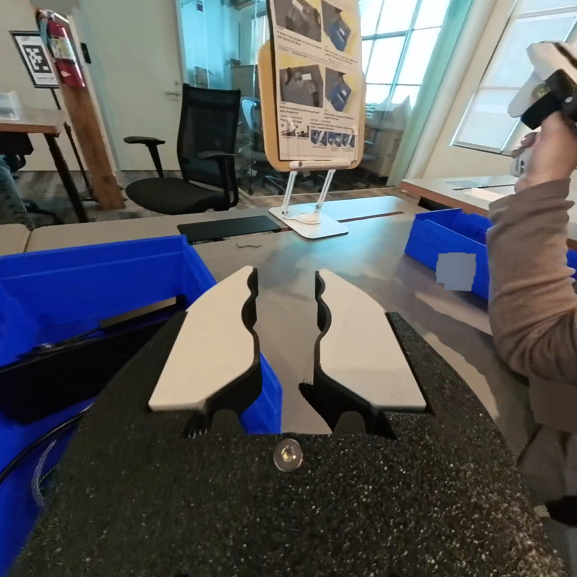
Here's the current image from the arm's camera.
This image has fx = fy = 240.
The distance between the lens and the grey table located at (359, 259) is 23 inches.
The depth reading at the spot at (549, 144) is 12 inches.
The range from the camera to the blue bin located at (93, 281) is 13 inches.
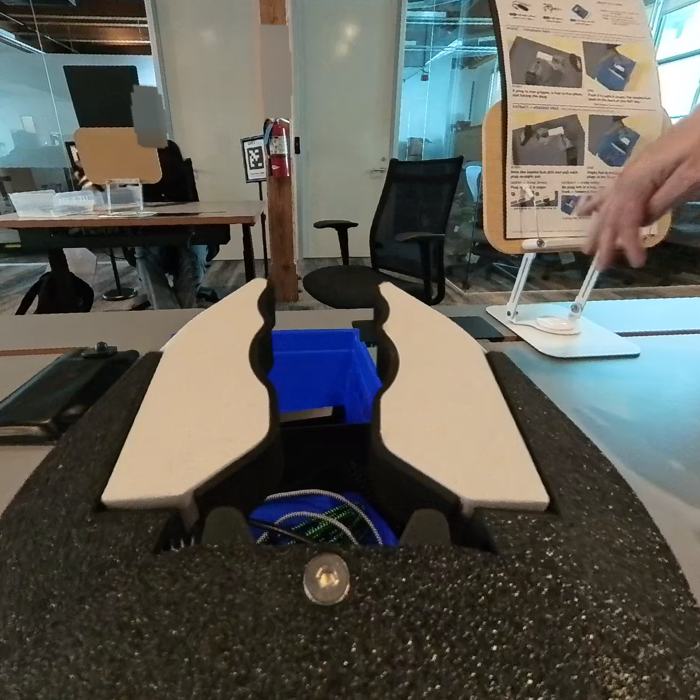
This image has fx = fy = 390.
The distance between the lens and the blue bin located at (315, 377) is 18 inches.
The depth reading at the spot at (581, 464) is 3 inches.
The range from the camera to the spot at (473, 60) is 127 inches.
